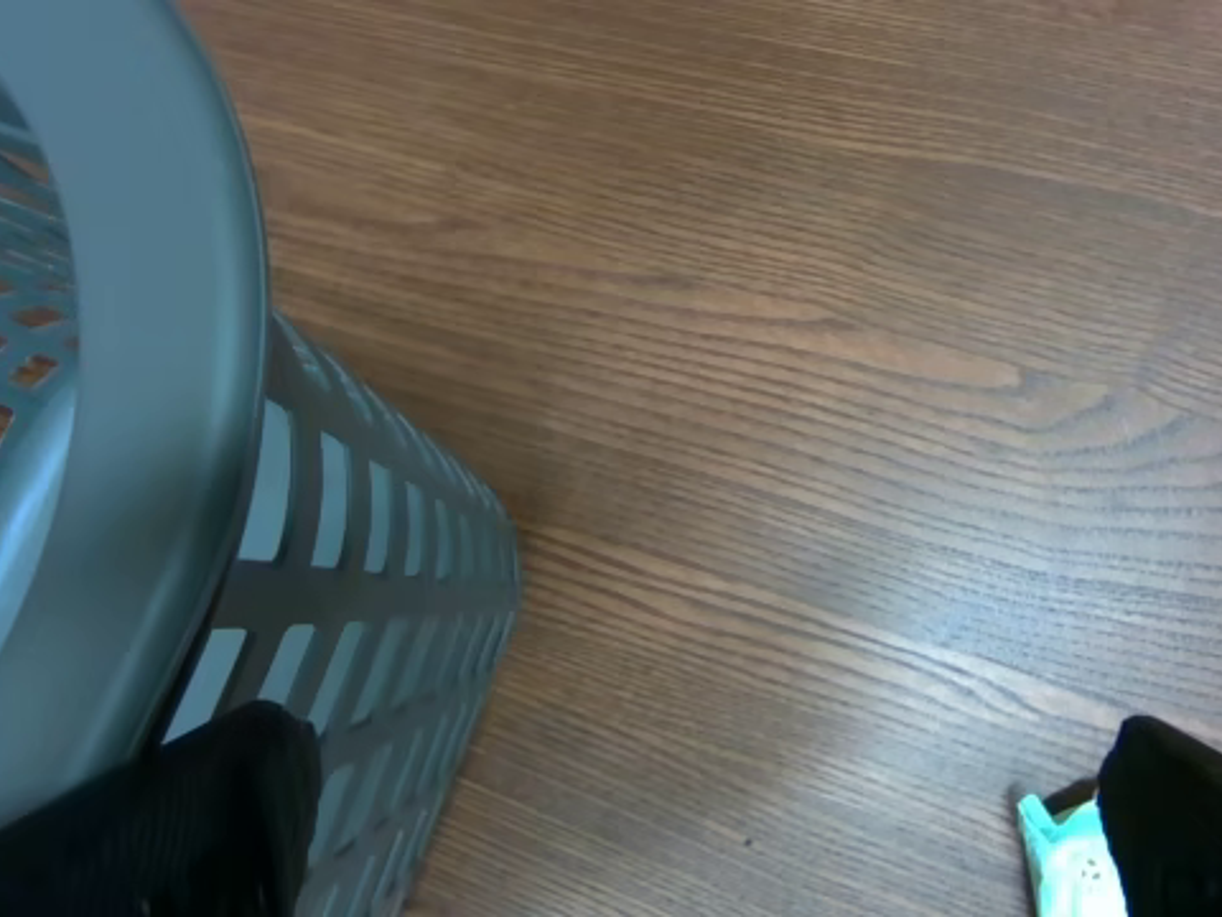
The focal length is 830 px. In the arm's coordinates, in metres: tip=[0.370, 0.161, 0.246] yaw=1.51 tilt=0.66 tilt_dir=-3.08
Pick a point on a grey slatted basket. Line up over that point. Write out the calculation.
Grey slatted basket: pixel (39, 383)
Spot straight below the gripper: (754, 663)
Gap right in the image ~ -0.272 m
Gap up in the image ~ 0.103 m
Image right, in the arm's axes = (cos(yaw), sin(yaw)) = (cos(1.51), sin(1.51)) = (0.061, 0.998)
Image up, in the arm's axes = (-sin(yaw), cos(yaw)) = (-0.998, 0.061)
Move = gap right * image right + gap up * image up = -0.272 * (0.061, 0.998) + 0.103 * (-0.998, 0.061) = (-0.119, -0.265) m
New position = tip + move = (0.370, 0.161) + (-0.119, -0.265) = (0.251, -0.104) m
Distance to move = sqrt((-0.119)**2 + (-0.265)**2) = 0.290 m
Already lined up (within 0.02 m)? 0.290 >= 0.02, so no
